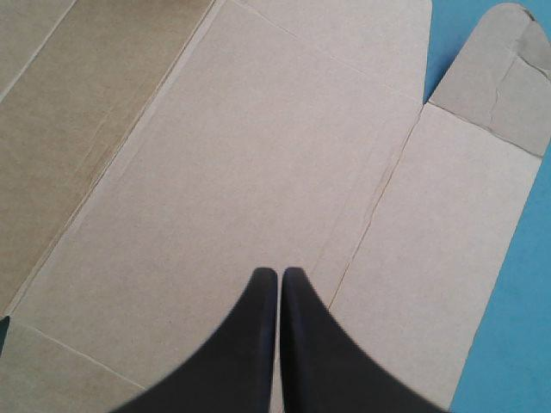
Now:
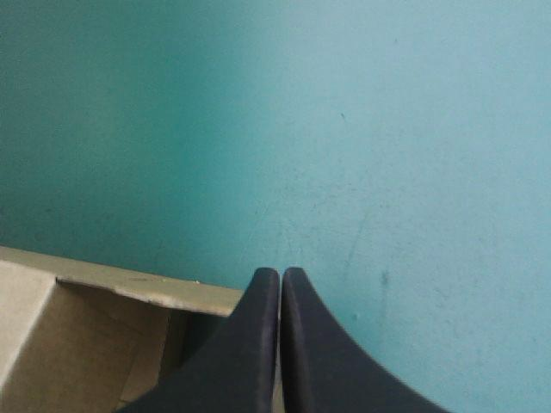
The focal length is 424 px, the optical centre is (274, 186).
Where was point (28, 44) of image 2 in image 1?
out of view
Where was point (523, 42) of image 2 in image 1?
out of view
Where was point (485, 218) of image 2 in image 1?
out of view
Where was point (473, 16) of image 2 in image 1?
out of view
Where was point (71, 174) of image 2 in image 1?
out of view
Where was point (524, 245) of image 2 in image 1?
out of view
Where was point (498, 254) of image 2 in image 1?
out of view
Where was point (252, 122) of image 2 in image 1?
out of view
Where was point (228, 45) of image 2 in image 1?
out of view
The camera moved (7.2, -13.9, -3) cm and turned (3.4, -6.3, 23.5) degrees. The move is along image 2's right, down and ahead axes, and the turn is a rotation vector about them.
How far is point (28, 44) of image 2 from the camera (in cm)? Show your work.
Match in image 1: out of view, so can't triangulate
Depth by eye ≈ 46.1 cm
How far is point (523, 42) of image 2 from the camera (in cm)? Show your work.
Match in image 1: out of view, so can't triangulate
Depth by eye ≈ 38.3 cm
